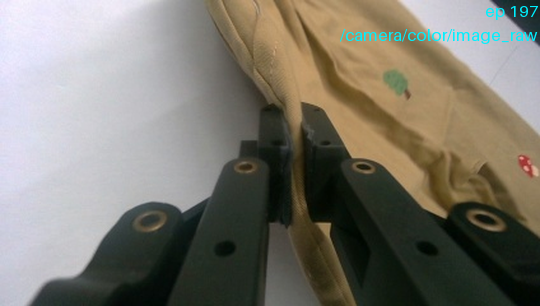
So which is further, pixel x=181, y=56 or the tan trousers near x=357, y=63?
the tan trousers near x=357, y=63
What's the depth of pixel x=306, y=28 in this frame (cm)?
21.5 centimetres
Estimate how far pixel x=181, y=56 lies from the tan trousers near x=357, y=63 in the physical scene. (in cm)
13.9 centimetres
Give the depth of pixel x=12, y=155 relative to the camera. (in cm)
12.2 centimetres
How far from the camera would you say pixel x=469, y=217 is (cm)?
6.3 centimetres
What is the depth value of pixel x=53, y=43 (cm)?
15.0 centimetres
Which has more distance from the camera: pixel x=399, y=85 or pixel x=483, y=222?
pixel x=399, y=85
